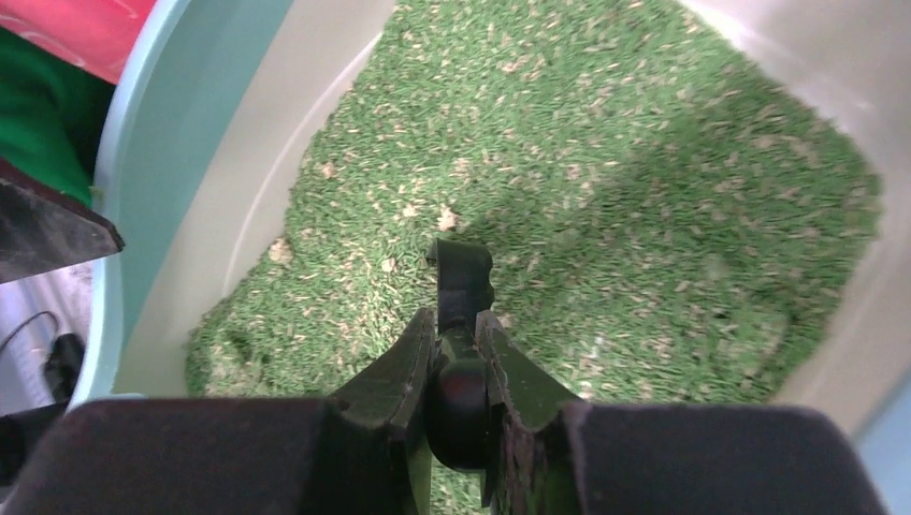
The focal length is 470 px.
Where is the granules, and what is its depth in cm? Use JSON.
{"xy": [646, 162], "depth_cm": 24.6}
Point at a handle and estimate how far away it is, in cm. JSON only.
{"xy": [462, 278], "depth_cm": 20.1}
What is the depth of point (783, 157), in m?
0.222
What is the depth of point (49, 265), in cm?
19.0
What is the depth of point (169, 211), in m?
0.261
